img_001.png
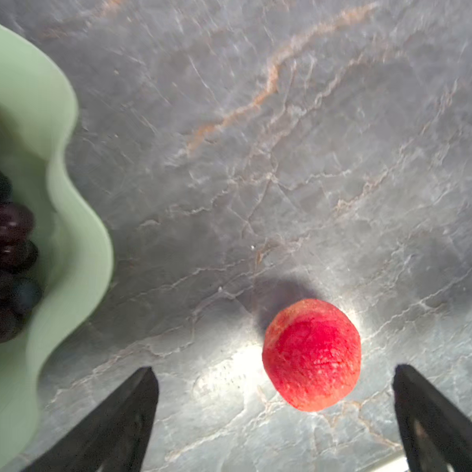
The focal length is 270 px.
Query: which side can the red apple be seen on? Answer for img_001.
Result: Right.
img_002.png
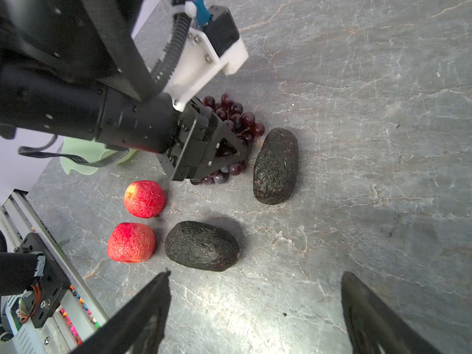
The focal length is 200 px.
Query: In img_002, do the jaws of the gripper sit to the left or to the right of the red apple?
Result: Right.
